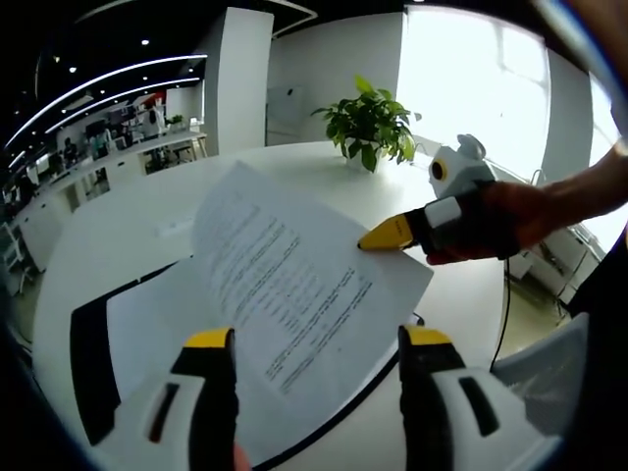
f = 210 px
### Where along the depth axis is point [477, 258], counting from the camera? Answer in a sentence.
From the lens, point [477, 258] is about 17.2 cm away.

### Pick the farther one: point [228, 134] or point [338, 131]. Answer in a sentence.
Given point [228, 134] and point [338, 131], the farther one from the lens is point [228, 134].

### how far behind point [449, 156], depth-wise, is point [264, 85]? Answer in a sentence.
Point [264, 85] sits deeper in the scene than point [449, 156], by 207.3 cm.

### What's the depth of point [423, 337] in this frame? Answer in a sentence.
The estimated depth of point [423, 337] from the camera is 8.5 cm.

### How far does the camera sit from point [274, 142]? Answer in a sentence.
The scene depth at point [274, 142] is 335.9 cm.

### Point [274, 142] and point [477, 258]: distance? Answer in a sentence.
The direct distance between point [274, 142] and point [477, 258] works out to 371.6 cm.

### How far is point [264, 85] away from point [449, 156]? Answer in a sentence.
The distance from point [264, 85] to point [449, 156] is 300.8 cm.

### Length of the straight line joining point [423, 337] and point [228, 134]? Answer in a sentence.
As the crow flies, point [423, 337] to point [228, 134] is 291.6 cm.

